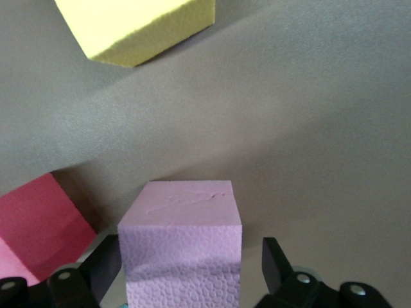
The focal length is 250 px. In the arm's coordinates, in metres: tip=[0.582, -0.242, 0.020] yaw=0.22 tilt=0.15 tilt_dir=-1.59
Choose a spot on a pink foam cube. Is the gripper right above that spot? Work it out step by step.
Pink foam cube: at (182, 248)
Going straight down, the gripper lands at: (191, 250)
Error right in the picture ~ 0.000 m
Error up in the picture ~ 0.027 m
Picture right, in the arm's axes = (cos(yaw), sin(yaw)) = (cos(0.22), sin(0.22)) = (0.976, 0.218)
Picture up, in the arm's axes = (-sin(yaw), cos(yaw)) = (-0.218, 0.976)
Move = error right * picture right + error up * picture up = 0.000 * (0.976, 0.218) + 0.027 * (-0.218, 0.976) = (-0.006, 0.026) m
Target = tip + move = (0.582, -0.242) + (-0.006, 0.026) = (0.576, -0.216) m
Length of the move = sqrt((-0.006)**2 + 0.026**2) = 0.027 m
Lined up (within 0.02 m)? 0.027 >= 0.02, so no
